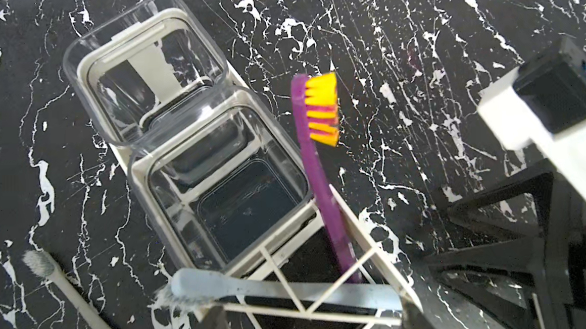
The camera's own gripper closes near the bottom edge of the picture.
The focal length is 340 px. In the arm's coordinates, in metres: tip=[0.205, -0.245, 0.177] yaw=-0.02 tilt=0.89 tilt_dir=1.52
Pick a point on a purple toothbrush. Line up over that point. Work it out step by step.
Purple toothbrush: at (314, 161)
Where the gripper would land: (309, 313)
Error right in the image ~ 0.001 m
Error up in the image ~ 0.051 m
Image right, in the arm's axes = (cos(yaw), sin(yaw)) = (cos(-0.02), sin(-0.02)) = (1.000, -0.020)
Image up, in the arm's axes = (-sin(yaw), cos(yaw)) = (0.020, 1.000)
Move = error right * image right + error up * image up = 0.001 * (1.000, -0.020) + 0.051 * (0.020, 1.000) = (0.002, 0.051) m
Target = tip + move = (0.205, -0.245) + (0.002, 0.051) = (0.207, -0.194) m
Distance to move = sqrt(0.002**2 + 0.051**2) = 0.051 m
Lined up already (within 0.02 m)? 0.051 >= 0.02, so no
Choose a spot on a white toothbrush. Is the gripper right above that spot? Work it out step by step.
White toothbrush: at (87, 313)
Where the gripper would land: (309, 313)
Error right in the image ~ -0.153 m
Error up in the image ~ -0.005 m
Image right, in the arm's axes = (cos(yaw), sin(yaw)) = (cos(-0.02), sin(-0.02)) = (1.000, -0.020)
Image up, in the arm's axes = (-sin(yaw), cos(yaw)) = (0.020, 1.000)
Move = error right * image right + error up * image up = -0.153 * (1.000, -0.020) + (-0.005) * (0.020, 1.000) = (-0.153, -0.002) m
Target = tip + move = (0.205, -0.245) + (-0.153, -0.002) = (0.052, -0.247) m
Distance to move = sqrt((-0.153)**2 + (-0.002)**2) = 0.153 m
Lined up (within 0.02 m)? 0.153 >= 0.02, so no
